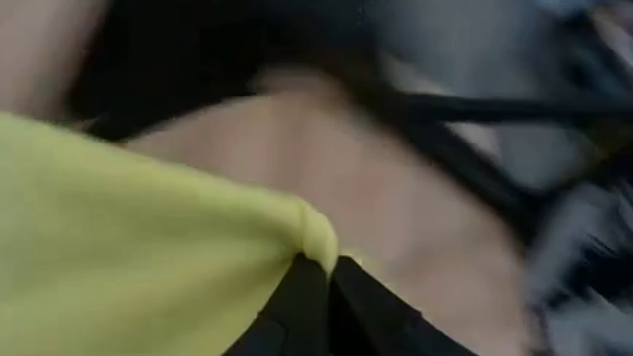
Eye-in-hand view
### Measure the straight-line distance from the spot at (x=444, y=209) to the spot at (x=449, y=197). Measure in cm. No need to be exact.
about 3 cm

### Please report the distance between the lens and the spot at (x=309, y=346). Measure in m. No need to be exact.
about 0.06 m

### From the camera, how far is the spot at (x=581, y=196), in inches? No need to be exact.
about 21 in

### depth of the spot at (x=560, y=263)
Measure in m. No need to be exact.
about 0.53 m

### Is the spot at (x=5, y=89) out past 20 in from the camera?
no

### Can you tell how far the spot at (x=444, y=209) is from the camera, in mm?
about 502 mm

